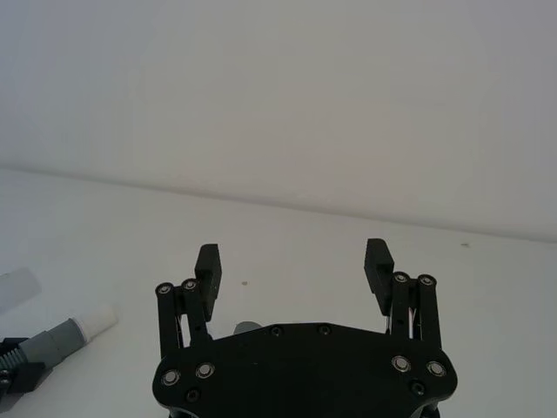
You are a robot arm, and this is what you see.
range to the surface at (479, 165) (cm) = 39.6
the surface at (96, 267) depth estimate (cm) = 37.2
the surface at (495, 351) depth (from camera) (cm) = 30.7
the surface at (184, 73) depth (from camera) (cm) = 40.6
